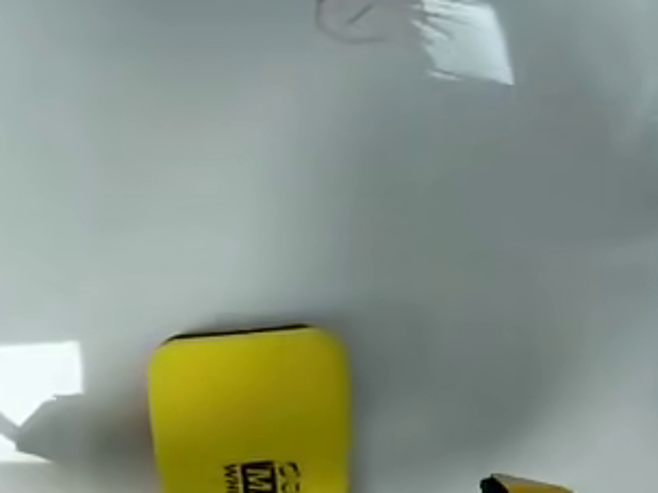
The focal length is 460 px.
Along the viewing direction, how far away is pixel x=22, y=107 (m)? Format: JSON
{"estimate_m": 0.123}
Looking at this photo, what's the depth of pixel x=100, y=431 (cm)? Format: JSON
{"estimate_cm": 11.6}
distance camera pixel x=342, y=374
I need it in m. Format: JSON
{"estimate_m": 0.112}
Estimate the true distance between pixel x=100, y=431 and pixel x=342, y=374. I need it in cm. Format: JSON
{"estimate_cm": 7.4}
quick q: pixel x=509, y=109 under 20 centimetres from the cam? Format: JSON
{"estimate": true}
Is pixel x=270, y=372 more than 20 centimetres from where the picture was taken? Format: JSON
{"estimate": false}
